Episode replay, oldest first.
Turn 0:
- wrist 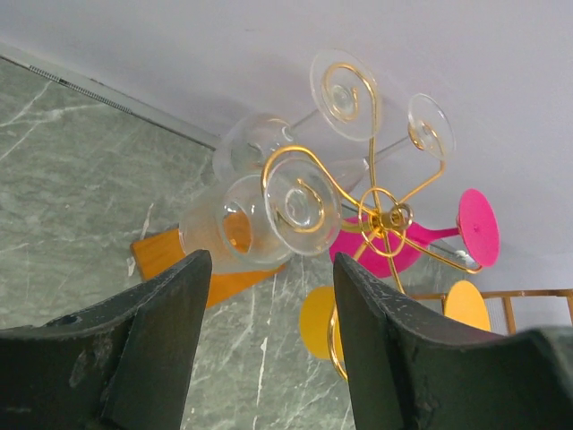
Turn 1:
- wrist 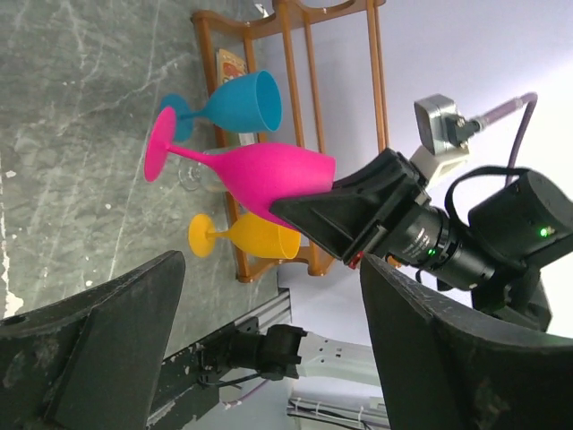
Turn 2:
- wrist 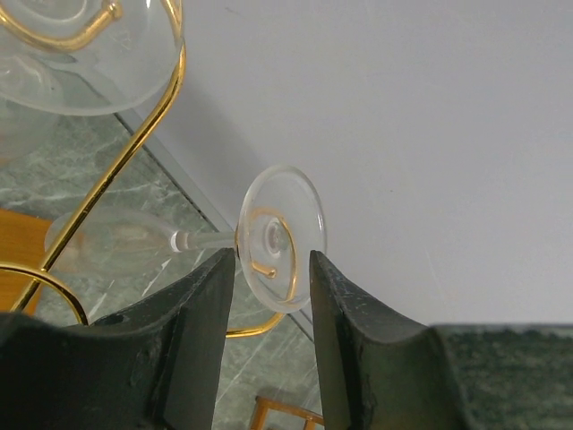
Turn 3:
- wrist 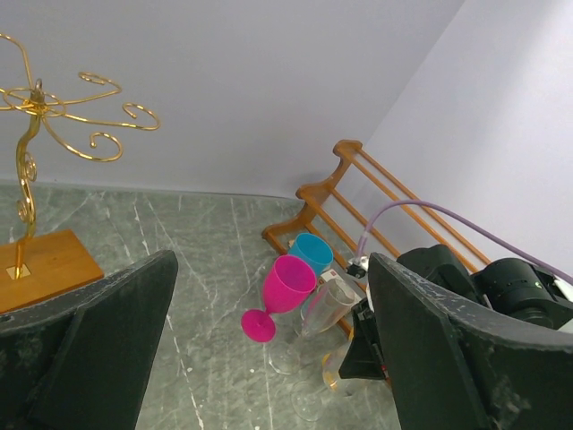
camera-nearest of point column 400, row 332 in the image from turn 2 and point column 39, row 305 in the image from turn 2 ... Point column 400, row 332 in the image from turn 2.
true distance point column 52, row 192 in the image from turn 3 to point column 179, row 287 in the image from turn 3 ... 13 inches.
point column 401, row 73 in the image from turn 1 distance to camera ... 32 inches.
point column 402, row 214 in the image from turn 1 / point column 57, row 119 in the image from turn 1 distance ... 15 inches.
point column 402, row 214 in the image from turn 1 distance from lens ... 11 inches.
